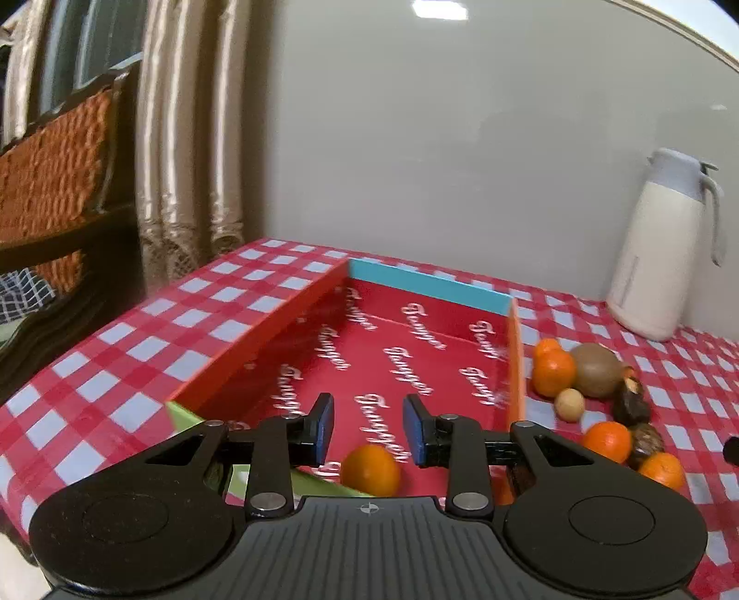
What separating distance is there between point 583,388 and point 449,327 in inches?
5.64

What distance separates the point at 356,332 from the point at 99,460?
0.812ft

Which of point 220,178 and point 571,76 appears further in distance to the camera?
point 220,178

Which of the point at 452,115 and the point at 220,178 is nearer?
the point at 452,115

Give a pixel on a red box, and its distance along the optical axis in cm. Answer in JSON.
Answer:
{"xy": [259, 341], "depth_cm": 22.0}

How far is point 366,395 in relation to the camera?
0.250 metres

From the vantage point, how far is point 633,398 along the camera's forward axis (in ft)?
0.723

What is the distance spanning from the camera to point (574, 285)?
1.644ft

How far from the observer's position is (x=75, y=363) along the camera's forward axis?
230mm

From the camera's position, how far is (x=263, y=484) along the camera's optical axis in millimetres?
67

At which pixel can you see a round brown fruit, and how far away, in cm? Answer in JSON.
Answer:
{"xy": [596, 369], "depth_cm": 24.8}

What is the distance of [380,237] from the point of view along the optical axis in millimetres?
577

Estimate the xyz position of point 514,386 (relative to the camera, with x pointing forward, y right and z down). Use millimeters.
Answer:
(197, 90, 42)

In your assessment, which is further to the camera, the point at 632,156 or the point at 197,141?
the point at 197,141

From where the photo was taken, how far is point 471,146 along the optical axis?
465 mm

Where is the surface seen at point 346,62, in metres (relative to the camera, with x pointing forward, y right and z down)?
(0.456, -0.037, -0.423)

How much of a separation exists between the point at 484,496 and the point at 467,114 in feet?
1.747

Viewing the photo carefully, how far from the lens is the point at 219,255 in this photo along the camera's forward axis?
578 mm

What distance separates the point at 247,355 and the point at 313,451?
0.126 meters

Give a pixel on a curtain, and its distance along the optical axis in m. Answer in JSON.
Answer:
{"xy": [185, 138], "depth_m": 0.449}

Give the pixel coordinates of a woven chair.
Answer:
[51, 161]
